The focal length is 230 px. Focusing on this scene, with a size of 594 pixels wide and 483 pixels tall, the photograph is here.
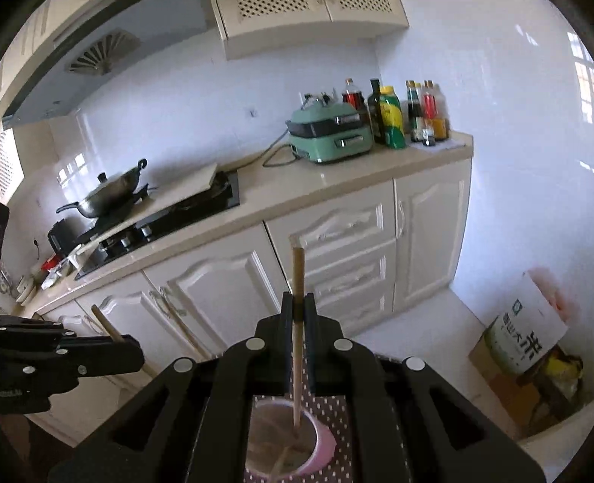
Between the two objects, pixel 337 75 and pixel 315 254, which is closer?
pixel 315 254

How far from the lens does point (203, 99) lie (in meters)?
0.84

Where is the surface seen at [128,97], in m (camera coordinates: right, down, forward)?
(-0.794, -0.677, 0.714)

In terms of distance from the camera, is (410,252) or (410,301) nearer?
(410,252)

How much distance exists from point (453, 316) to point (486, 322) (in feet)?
0.61

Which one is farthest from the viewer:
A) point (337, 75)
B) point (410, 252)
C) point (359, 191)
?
point (337, 75)

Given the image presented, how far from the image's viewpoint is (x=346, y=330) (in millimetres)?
960

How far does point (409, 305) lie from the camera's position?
39.96 inches

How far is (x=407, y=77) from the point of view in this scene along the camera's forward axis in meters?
0.78

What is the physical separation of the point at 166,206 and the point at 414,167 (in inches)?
30.81

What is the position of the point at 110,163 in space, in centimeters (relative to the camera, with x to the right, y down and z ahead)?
(-93.9, -39.3, 83.6)

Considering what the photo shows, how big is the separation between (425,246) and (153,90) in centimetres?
137.2

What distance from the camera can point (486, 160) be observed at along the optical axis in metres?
0.60

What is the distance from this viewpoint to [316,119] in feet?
2.12

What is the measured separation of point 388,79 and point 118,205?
1.35 meters

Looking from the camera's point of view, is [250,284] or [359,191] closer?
[359,191]

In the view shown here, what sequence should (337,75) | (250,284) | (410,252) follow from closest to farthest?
(250,284) < (410,252) < (337,75)

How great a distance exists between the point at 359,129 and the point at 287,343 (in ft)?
2.38

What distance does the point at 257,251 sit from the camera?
64.1cm

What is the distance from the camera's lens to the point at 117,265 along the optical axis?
56.8 cm

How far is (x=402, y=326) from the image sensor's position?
0.99 m

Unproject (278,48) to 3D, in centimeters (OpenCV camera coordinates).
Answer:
(-8.3, -88.7, 79.1)

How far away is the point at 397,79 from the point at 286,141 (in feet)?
2.13
